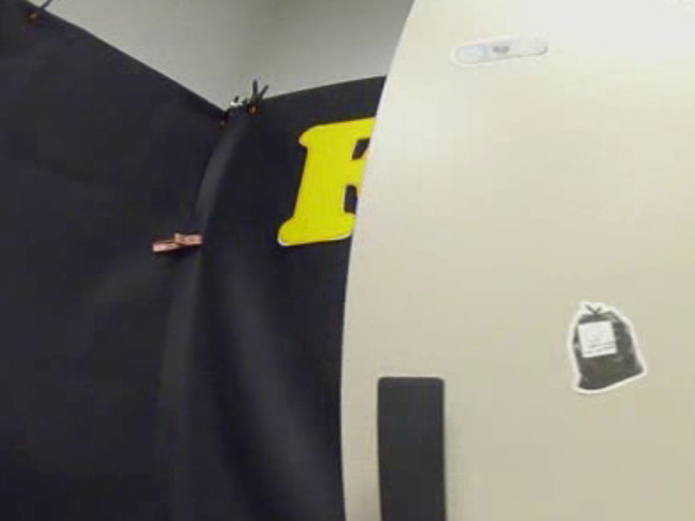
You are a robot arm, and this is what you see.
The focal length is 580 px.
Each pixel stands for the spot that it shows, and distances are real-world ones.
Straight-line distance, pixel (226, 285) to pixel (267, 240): 119 mm.
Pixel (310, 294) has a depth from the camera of 1017 mm.
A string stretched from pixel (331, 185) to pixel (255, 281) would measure 239 mm.
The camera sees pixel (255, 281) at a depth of 1086 mm.
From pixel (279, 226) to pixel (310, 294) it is 186 mm.
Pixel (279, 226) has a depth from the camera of 1117 mm.
